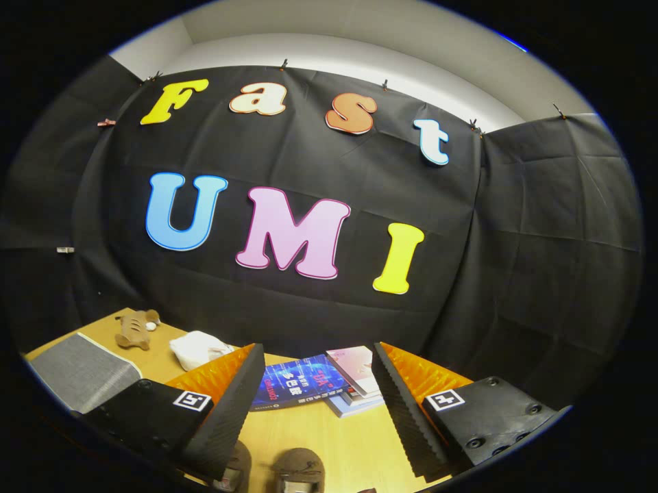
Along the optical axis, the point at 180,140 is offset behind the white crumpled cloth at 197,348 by 0.195 m.
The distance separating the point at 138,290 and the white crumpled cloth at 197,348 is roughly 0.523 m.
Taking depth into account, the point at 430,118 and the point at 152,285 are 1.477 m apart.
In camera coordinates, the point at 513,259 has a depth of 0.663 m.
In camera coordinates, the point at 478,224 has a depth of 0.850 m.
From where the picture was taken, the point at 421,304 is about 0.855 m away.
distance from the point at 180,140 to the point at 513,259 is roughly 1.418 m
